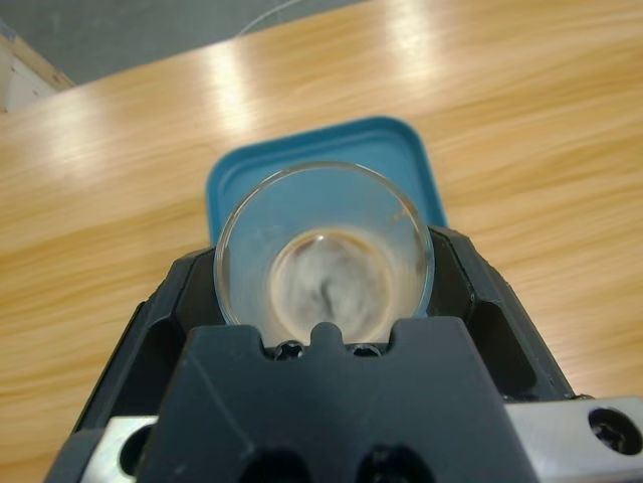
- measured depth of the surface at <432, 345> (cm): 5.4
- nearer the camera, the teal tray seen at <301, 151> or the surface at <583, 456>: surface at <583, 456>
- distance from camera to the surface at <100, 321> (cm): 23.7
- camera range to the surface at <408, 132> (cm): 23.0
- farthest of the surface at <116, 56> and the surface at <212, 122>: surface at <116, 56>
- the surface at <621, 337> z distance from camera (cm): 19.0
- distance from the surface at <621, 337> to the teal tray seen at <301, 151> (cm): 26.0
